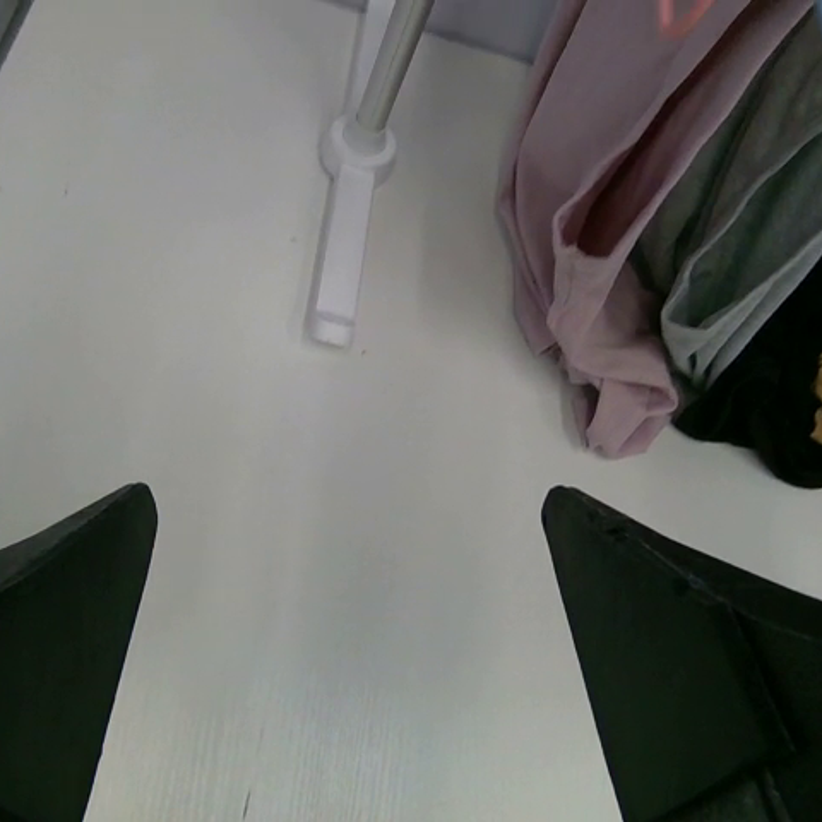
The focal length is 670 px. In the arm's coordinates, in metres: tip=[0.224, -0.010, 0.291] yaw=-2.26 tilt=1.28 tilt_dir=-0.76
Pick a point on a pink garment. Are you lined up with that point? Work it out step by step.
Pink garment: pixel (625, 101)
Spot straight below the gripper: (253, 627)
Gap right in the image ≈ 0.165 m
Gap up in the image ≈ 0.257 m
Image right, in the arm's axes = (cos(yaw), sin(yaw)) = (cos(-2.26), sin(-2.26)) = (-0.636, -0.772)
Image up, in the arm's axes = (-sin(yaw), cos(yaw)) = (0.772, -0.636)
Move = gap right × image right + gap up × image up = 0.165 × (-0.636, -0.772) + 0.257 × (0.772, -0.636) = (0.093, -0.291) m
Goal = tip + move = (0.224, -0.010) + (0.093, -0.291) = (0.317, -0.301) m
Length of the move = √(0.093² + (-0.291)²) = 0.305 m
Lined up (within 0.02 m)? 0.305 ≥ 0.02, so no
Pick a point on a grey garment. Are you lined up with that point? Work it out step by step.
Grey garment: pixel (816, 137)
Spot straight below the gripper: (253, 627)
Gap right in the image ≈ 0.277 m
Gap up in the image ≈ 0.248 m
Image right, in the arm's axes = (cos(yaw), sin(yaw)) = (cos(-2.26), sin(-2.26)) = (-0.636, -0.772)
Image up, in the arm's axes = (-sin(yaw), cos(yaw)) = (0.772, -0.636)
Move = gap right × image right + gap up × image up = 0.277 × (-0.636, -0.772) + 0.248 × (0.772, -0.636) = (0.015, -0.372) m
Goal = tip + move = (0.224, -0.010) + (0.015, -0.372) = (0.239, -0.382) m
Length of the move = √(0.015² + (-0.372)²) = 0.372 m
Lined up (within 0.02 m)? 0.372 ≥ 0.02, so no
